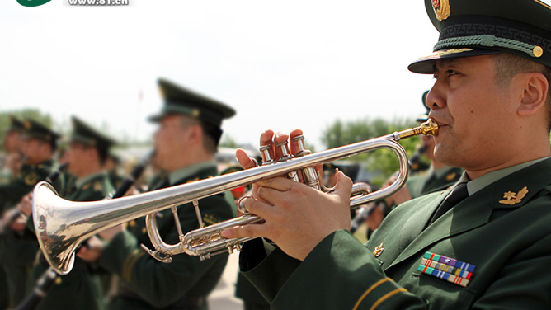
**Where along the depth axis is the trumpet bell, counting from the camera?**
That's 963 mm.

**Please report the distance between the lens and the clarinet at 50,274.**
1738 mm from the camera.

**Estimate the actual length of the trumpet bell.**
Looks like 132 mm.

